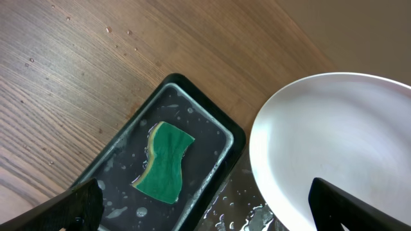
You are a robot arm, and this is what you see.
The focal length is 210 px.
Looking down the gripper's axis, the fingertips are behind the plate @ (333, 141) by 10cm.
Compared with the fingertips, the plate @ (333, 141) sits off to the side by 12cm right.
